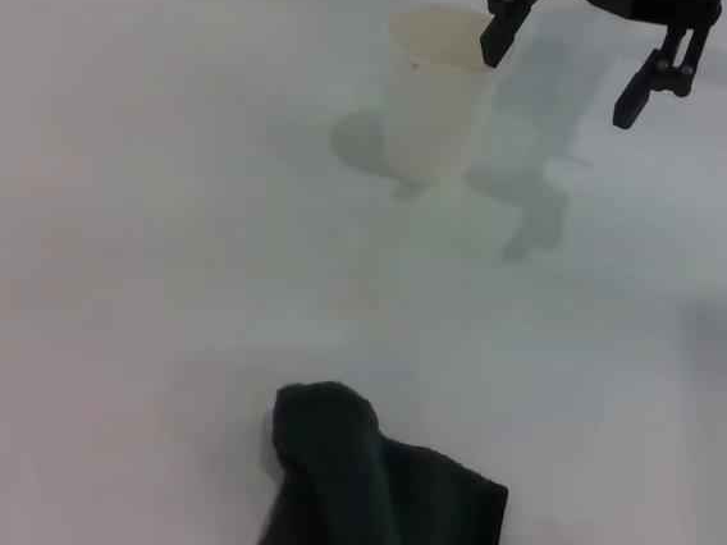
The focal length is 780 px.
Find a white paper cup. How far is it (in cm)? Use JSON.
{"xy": [442, 87], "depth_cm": 39.0}
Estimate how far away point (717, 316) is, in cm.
39.9
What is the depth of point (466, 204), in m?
0.44
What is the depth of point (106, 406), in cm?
30.3
